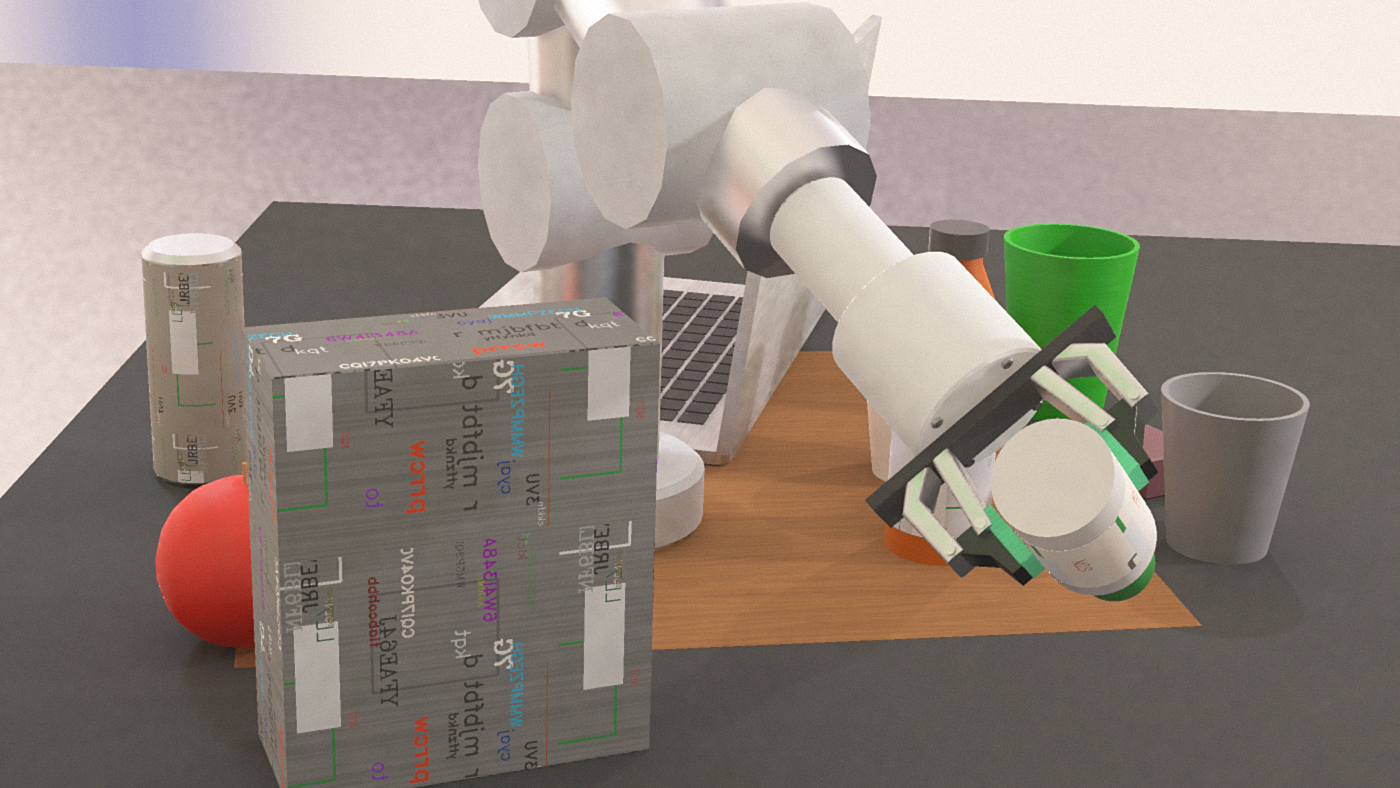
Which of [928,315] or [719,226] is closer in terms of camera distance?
[928,315]

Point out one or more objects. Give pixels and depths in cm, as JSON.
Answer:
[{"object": "box", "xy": [451, 541], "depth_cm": 83.7}, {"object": "bottle", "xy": [1076, 509], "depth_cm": 71.6}]

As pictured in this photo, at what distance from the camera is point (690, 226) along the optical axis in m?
1.07

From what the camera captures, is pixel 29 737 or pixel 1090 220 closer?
pixel 29 737

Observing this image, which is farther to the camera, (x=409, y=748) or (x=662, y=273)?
(x=662, y=273)

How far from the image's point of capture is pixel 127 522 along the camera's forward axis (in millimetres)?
1118

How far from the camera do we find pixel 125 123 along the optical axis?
5014 mm

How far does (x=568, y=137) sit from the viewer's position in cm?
102.9

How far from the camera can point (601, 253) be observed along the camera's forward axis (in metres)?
1.06

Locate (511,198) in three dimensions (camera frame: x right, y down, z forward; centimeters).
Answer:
(-9.5, -9.9, 106.3)

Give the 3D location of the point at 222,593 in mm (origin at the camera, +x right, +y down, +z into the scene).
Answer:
(-214, 89, 942)

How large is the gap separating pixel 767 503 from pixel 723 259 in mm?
498

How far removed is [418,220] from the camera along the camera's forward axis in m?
1.72

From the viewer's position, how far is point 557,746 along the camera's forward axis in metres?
0.89

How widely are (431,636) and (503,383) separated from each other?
4.30 inches

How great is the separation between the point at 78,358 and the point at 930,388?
2823 millimetres

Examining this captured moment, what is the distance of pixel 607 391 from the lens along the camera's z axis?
0.84m

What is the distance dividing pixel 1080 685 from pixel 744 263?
269mm
